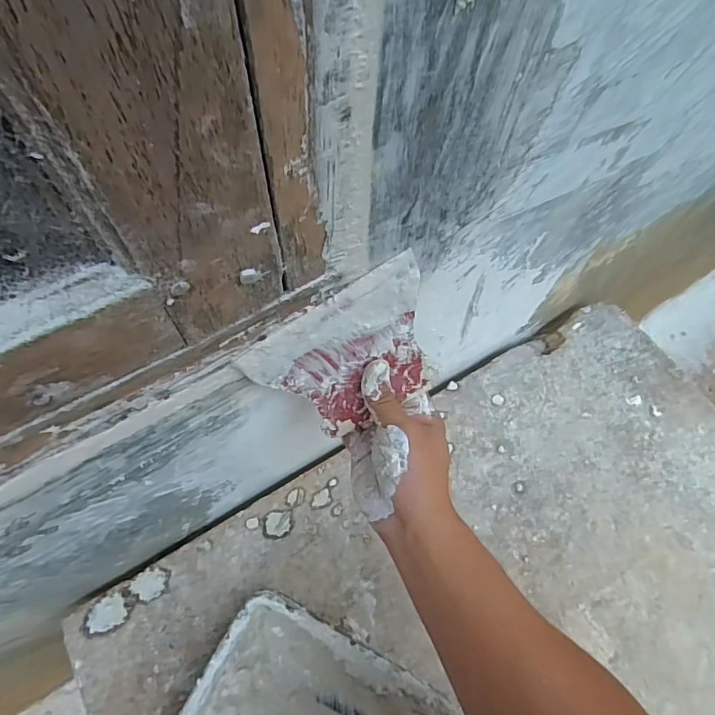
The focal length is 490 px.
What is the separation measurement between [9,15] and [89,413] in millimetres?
188

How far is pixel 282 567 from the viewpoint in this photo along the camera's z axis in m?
0.467

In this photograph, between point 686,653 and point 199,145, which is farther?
point 686,653

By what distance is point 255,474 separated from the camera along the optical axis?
0.455 meters

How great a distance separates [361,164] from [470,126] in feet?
0.193

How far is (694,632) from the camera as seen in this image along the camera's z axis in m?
0.472

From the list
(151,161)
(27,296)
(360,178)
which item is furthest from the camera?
(360,178)

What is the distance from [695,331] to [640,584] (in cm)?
95.2

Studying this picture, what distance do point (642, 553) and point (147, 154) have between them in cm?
55.7

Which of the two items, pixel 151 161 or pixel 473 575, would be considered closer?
pixel 151 161

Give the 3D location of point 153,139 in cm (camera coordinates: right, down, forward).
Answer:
(-6.3, -6.8, 15.3)

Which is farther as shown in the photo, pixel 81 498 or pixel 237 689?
pixel 237 689

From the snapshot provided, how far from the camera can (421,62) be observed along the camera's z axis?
0.608 feet

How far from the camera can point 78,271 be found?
189 mm

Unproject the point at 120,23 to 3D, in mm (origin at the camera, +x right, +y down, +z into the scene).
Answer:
(-59, -83, 123)

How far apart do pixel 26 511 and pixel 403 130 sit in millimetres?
295

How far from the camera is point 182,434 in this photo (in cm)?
31.7

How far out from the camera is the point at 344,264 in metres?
0.273

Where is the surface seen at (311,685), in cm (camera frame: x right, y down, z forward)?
(-4.1, 28.9, 43.3)

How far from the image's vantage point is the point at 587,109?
0.895 feet

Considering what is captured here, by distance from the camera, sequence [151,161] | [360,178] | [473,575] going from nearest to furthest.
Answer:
[151,161] < [360,178] < [473,575]

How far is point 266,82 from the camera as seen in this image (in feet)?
0.520

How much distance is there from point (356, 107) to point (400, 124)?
26 mm
